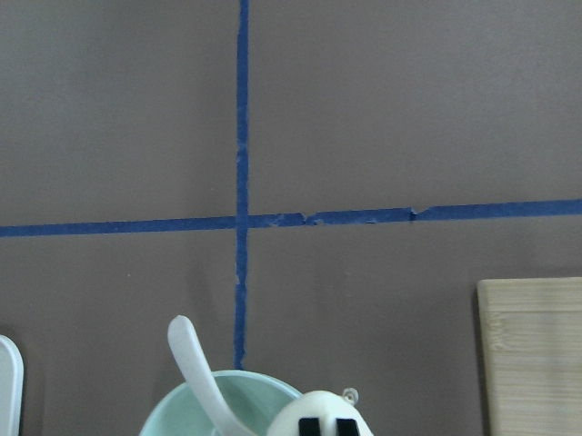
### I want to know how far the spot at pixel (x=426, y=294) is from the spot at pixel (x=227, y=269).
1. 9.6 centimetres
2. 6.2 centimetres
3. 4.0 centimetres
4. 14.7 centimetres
4. 14.7 centimetres

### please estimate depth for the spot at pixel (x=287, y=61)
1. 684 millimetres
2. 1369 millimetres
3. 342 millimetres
3. 342 millimetres

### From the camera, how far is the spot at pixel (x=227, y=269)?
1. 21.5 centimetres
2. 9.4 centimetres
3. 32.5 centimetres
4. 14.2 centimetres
3. 32.5 centimetres

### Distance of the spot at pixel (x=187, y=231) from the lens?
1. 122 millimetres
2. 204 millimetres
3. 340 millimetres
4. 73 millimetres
3. 340 millimetres

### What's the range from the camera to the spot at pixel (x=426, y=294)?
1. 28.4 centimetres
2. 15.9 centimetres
1. 28.4 centimetres

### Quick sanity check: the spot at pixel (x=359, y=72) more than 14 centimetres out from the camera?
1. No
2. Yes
2. Yes

